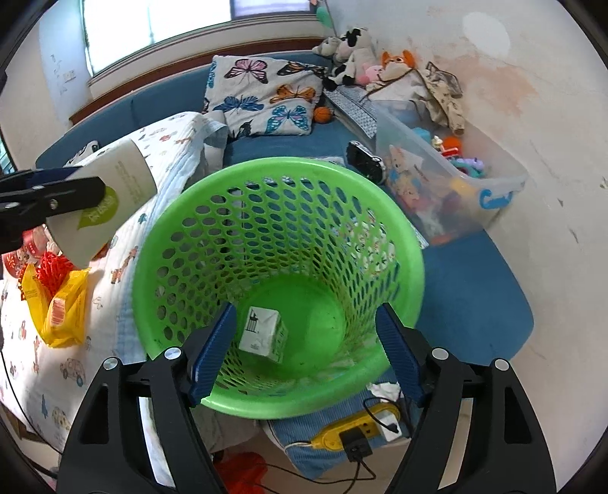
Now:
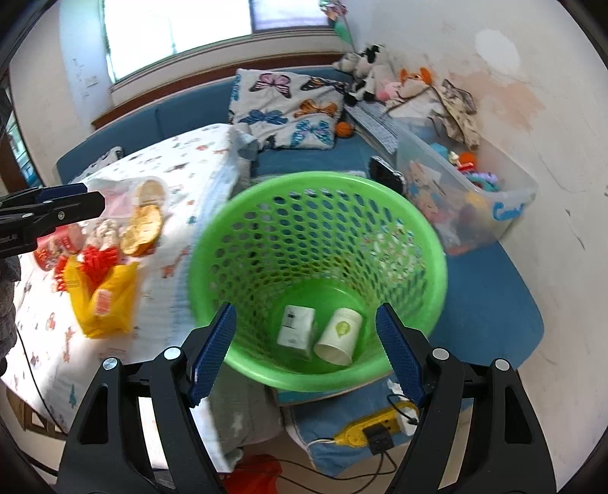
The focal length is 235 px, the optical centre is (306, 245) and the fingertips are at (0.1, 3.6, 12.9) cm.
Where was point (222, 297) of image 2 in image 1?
[173, 301]
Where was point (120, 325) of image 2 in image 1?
[73, 336]
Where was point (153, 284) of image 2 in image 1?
[102, 290]
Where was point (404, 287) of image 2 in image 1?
[383, 280]
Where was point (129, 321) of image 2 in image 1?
[81, 331]
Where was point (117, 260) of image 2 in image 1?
[73, 265]
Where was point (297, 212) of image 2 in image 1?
[256, 204]
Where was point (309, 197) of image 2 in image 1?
[268, 187]
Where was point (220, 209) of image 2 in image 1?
[170, 204]
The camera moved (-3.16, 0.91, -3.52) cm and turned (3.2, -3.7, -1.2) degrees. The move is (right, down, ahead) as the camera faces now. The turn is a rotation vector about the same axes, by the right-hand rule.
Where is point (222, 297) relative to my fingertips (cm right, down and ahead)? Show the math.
In image 1: (173, 301)
Lens distortion: too large to triangulate
Depth ≈ 25.5 cm
Right of the camera ≈ -9.6 cm
Down from the camera ≈ 6.1 cm
From the fingertips = (right, down, depth) - fingertips = (-9.6, 6.1, 25.5) - (0.1, 3.6, 12.9) = (-9.7, 2.5, 12.6) cm
Is that point where the fingertips would close? no
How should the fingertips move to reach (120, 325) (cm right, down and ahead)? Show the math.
In image 1: (73, 336)
Lens distortion: too large to triangulate
Depth ≈ 17.1 cm
Right of the camera ≈ -18.8 cm
Down from the camera ≈ 8.2 cm
From the fingertips = (right, down, depth) - fingertips = (-18.8, 8.2, 17.1) - (0.1, 3.6, 12.9) = (-18.9, 4.6, 4.2) cm
Is that point where the fingertips would close? no
